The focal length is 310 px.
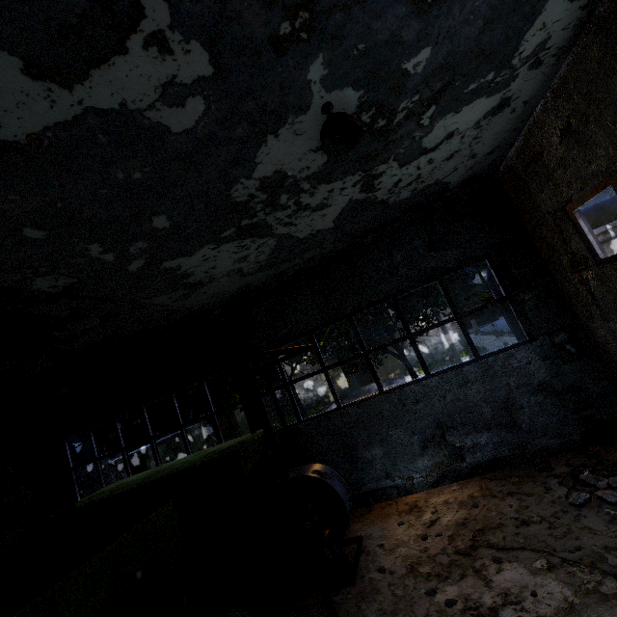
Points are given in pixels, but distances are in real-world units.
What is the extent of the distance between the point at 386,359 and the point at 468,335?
75.5 feet

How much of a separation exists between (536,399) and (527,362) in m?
0.89

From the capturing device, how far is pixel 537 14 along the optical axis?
3699 millimetres

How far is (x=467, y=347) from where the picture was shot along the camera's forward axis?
28453mm

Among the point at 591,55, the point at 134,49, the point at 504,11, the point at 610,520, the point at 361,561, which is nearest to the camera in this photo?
the point at 134,49

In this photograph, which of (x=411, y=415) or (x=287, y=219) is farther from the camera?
(x=411, y=415)

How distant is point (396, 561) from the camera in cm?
598

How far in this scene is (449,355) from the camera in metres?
28.8

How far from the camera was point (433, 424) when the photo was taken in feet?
26.7

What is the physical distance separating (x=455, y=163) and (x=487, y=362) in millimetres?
4884

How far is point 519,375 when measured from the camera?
7.66 meters

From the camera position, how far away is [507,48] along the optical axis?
13.2 ft

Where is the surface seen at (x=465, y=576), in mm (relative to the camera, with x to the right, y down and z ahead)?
(2565, 4380, 5051)

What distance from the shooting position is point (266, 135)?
388 centimetres

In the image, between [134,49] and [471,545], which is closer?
[134,49]

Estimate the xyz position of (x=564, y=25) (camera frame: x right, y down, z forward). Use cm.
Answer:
(334, -369, 403)

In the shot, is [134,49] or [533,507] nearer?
[134,49]

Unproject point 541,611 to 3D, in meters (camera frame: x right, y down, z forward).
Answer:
(3.06, 3.98, 4.05)

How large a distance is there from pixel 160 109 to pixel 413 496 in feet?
31.1

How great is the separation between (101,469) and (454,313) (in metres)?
13.1

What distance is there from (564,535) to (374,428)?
13.9 ft

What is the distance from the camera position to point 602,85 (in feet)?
14.3

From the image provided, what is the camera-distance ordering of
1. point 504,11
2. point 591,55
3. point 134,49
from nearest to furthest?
point 134,49 < point 504,11 < point 591,55
